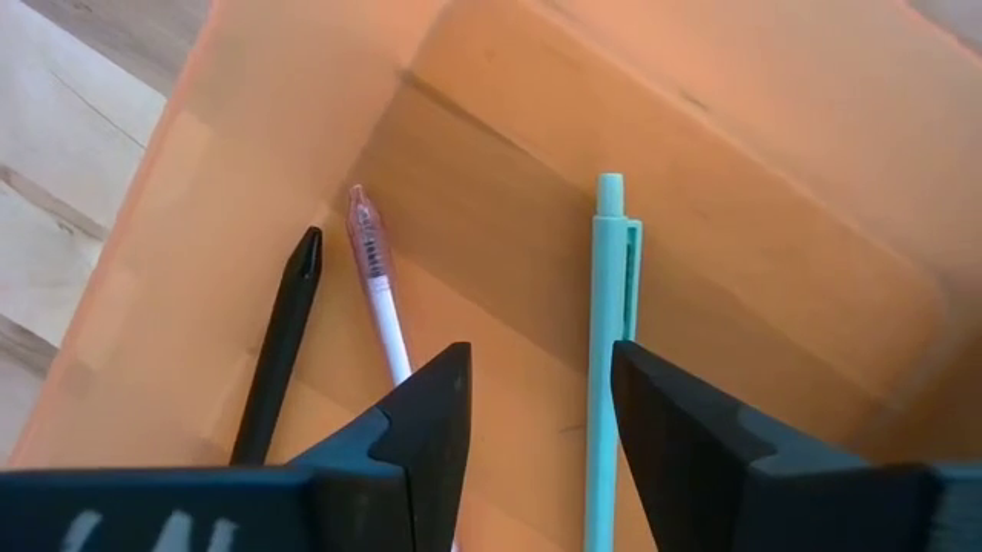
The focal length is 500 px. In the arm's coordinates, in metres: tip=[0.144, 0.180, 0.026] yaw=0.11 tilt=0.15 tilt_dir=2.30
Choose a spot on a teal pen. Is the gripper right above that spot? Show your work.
Teal pen: at (616, 270)
Spot straight below the gripper: (548, 310)
Error right in the image ≈ 0.018 m
Error up in the image ≈ 0.013 m
Image right, in the arm's axes = (cos(yaw), sin(yaw)) = (cos(0.11), sin(0.11)) = (0.994, 0.110)
Image up, in the arm's axes = (-sin(yaw), cos(yaw)) = (-0.110, 0.994)
Move = error right × image right + error up × image up = 0.018 × (0.994, 0.110) + 0.013 × (-0.110, 0.994) = (0.016, 0.015) m
New position = tip + move = (0.144, 0.180) + (0.016, 0.015) = (0.160, 0.195) m
Distance to move = √(0.016² + 0.015²) = 0.022 m
Lined up (within 0.02 m)? 0.022 ≥ 0.02, so no
